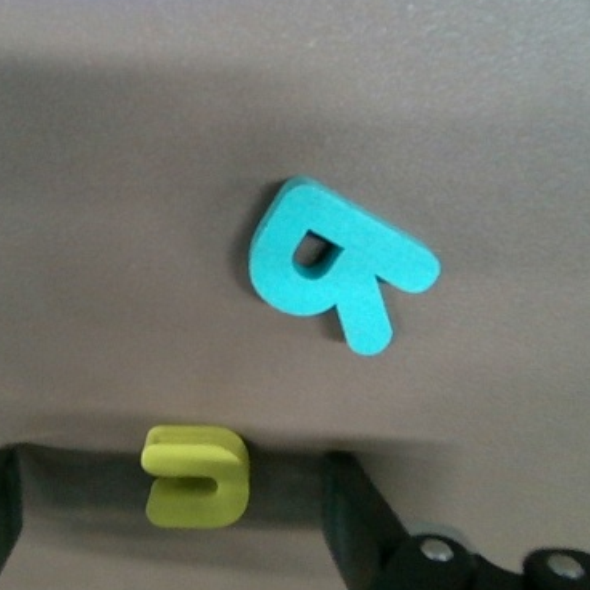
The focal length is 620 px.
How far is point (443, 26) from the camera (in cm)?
11.3
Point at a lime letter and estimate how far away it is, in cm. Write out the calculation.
Position in the image: (198, 475)
Edge pixels: (195, 425), (195, 528)
Size in pixels = 528 - 425 = 103 px
Real size ≈ 2.4 cm
Depth = focal length * real size / size in pixels = 620 * 2.4 / 103 = 14.4 cm
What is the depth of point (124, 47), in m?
0.118
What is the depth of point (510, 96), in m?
0.116
